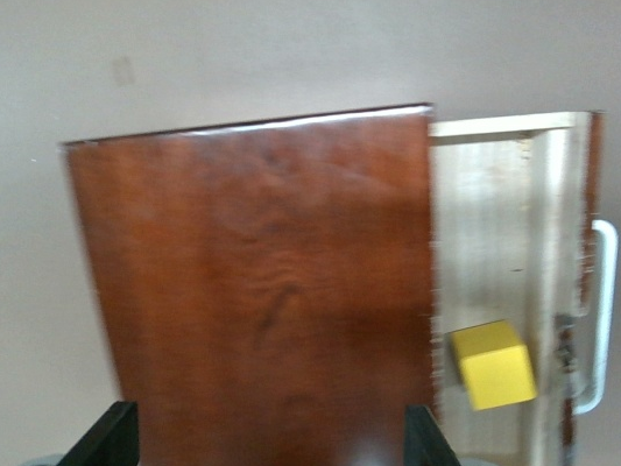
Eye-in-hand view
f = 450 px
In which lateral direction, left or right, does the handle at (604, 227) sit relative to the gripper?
Right.
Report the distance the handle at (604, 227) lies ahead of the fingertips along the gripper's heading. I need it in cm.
17.5cm.
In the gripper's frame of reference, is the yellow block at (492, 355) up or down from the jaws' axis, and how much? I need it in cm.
Down: 4.1cm.
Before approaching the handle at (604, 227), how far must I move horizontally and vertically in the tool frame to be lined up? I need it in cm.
Right: 23.6cm / up: 5.9cm.
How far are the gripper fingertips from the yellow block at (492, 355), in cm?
24.5cm.
